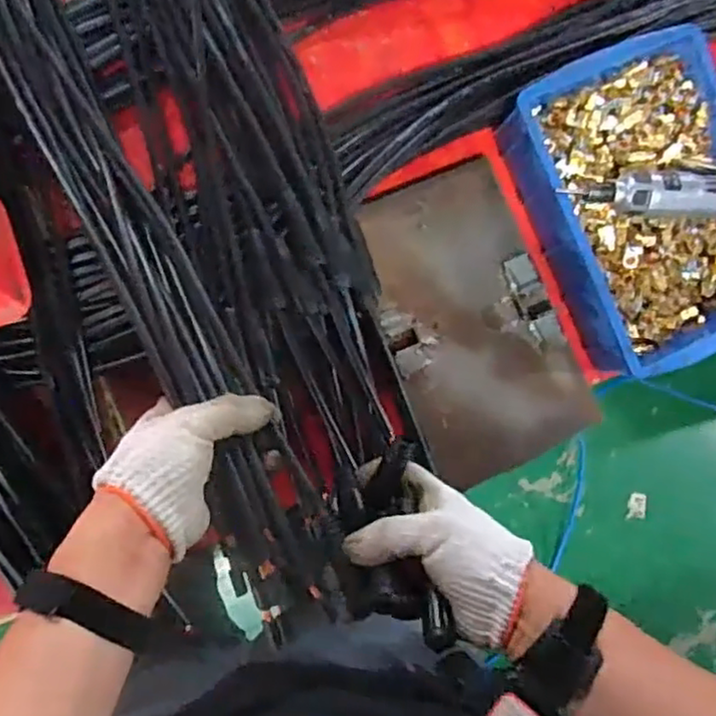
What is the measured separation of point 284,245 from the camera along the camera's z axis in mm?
597

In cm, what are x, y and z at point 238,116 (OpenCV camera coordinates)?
(-10.5, -20.9, 59.5)

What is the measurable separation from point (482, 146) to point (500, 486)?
940 mm

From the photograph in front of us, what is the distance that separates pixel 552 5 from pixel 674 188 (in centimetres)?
24.9

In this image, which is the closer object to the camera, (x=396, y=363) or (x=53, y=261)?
(x=53, y=261)

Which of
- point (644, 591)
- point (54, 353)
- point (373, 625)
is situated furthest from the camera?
point (644, 591)

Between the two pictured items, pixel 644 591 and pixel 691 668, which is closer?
pixel 691 668

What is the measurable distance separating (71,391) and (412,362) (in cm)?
31.2

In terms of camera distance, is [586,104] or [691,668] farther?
[586,104]

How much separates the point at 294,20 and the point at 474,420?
16.50 inches

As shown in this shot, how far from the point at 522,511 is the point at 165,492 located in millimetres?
1220

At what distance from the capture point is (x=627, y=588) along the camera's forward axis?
1636 mm

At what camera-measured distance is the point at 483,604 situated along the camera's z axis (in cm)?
43.1

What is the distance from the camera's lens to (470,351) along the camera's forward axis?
67.0 centimetres

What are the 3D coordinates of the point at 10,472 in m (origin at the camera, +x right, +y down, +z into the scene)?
(-0.292, 0.097, 0.557)

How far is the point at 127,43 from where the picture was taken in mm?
606

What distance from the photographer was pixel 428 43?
692 mm

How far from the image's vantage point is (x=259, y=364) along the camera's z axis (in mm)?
595

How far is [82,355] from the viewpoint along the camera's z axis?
0.579 metres

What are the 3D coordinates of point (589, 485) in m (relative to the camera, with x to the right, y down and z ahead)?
(0.558, 0.310, 1.634)

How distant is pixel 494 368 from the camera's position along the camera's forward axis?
2.215 feet

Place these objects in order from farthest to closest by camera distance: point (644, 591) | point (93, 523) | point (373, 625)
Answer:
1. point (644, 591)
2. point (373, 625)
3. point (93, 523)

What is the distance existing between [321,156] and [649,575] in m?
1.452
